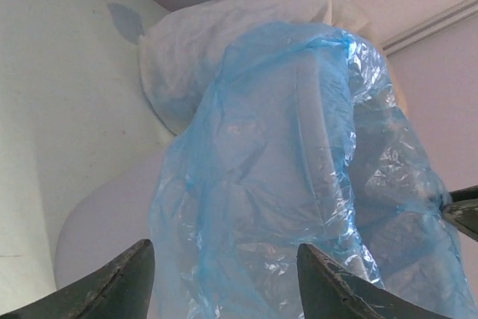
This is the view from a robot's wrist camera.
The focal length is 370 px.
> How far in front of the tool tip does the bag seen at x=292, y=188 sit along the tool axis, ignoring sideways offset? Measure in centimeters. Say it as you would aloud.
three centimetres
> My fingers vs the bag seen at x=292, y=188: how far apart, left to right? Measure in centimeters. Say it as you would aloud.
right: three centimetres
